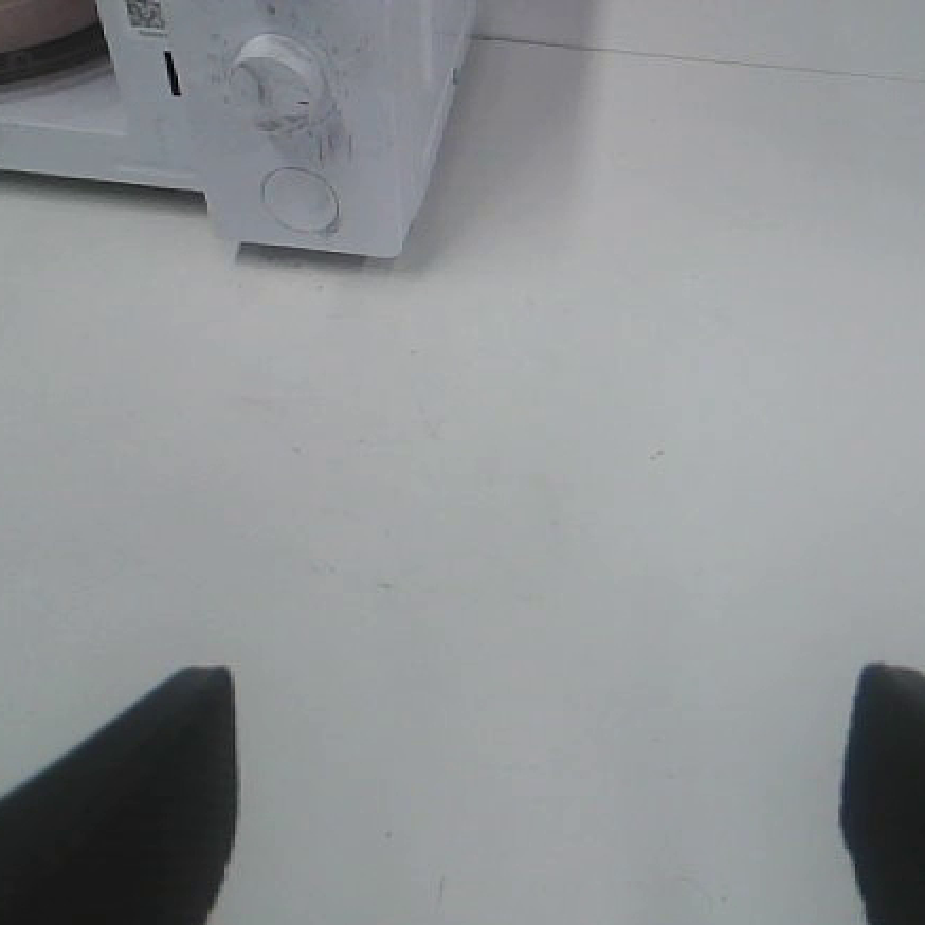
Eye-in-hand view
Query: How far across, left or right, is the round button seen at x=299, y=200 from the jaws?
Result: Left 0.106 meters.
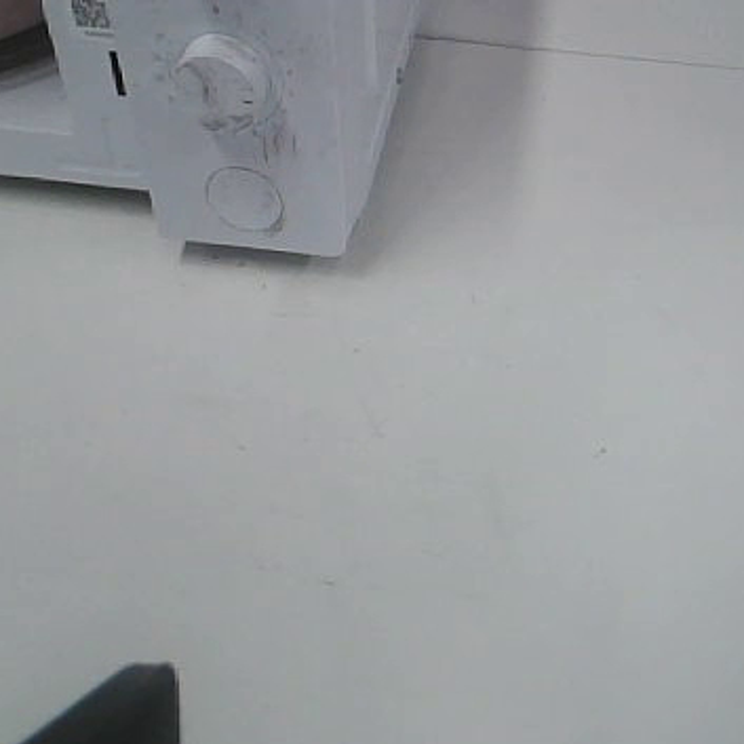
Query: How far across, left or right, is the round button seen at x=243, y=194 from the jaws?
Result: Left 0.106 meters.
